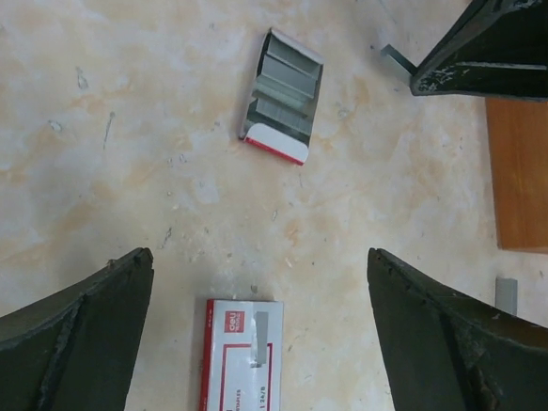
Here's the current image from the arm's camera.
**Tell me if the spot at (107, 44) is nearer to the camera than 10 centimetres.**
No

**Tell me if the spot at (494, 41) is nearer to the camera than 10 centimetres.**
No

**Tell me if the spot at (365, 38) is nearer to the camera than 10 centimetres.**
No

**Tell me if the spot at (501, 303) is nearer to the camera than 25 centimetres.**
No

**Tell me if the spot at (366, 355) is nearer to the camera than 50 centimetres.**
Yes

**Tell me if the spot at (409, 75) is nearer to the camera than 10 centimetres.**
No

